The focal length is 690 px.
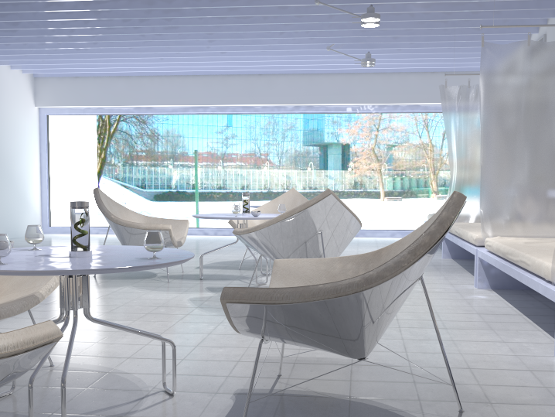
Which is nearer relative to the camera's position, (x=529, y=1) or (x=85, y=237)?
(x=85, y=237)

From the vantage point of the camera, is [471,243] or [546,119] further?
[471,243]

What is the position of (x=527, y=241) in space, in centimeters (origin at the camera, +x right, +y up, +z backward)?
(172, -23, -467)

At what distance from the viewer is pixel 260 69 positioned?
10.0 meters

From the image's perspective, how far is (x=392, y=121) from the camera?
12.0 metres

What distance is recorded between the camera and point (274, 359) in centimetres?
304

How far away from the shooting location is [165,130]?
12454mm

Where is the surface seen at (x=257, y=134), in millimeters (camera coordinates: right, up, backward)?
(-362, 1314, -12252)

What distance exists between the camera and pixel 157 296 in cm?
479

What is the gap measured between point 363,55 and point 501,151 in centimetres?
432

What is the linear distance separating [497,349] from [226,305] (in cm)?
174

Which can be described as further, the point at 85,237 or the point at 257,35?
the point at 257,35

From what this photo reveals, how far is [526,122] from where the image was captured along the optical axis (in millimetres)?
5159

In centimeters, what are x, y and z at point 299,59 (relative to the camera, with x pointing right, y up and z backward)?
(30, 199, -927)

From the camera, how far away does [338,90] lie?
33.8ft

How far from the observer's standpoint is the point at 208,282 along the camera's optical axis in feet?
18.0

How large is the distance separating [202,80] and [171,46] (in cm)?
214

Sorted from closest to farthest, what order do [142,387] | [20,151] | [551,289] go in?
[142,387]
[551,289]
[20,151]

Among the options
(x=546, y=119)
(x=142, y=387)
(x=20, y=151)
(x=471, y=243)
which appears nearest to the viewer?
(x=142, y=387)

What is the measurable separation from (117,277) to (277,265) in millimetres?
3293

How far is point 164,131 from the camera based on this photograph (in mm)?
12453

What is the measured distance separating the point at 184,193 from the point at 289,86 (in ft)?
10.5

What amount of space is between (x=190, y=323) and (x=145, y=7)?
3.85 meters
